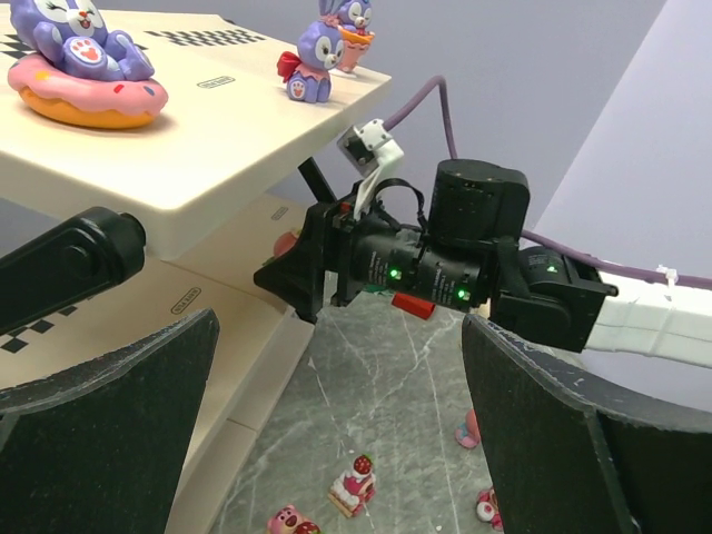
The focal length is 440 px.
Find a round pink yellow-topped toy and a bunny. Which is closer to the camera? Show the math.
Round pink yellow-topped toy: at (87, 75), depth ≈ 17.8 cm
Bunny: at (319, 47), depth ≈ 30.1 cm
Depths: 17.8 < 30.1
Answer: round pink yellow-topped toy
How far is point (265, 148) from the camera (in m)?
0.223
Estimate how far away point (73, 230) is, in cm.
13.4
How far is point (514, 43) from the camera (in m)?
0.823
